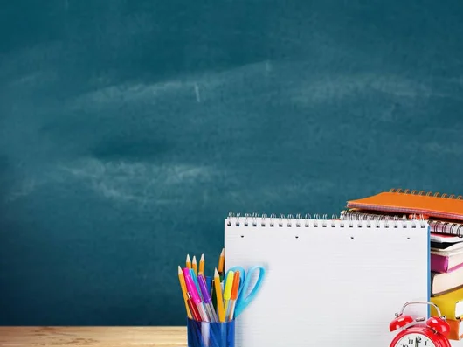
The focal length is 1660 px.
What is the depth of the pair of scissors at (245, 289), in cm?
254.5
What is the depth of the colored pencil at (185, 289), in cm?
251.5
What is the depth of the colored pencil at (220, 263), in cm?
258.1
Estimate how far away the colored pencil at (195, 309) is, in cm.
250.8
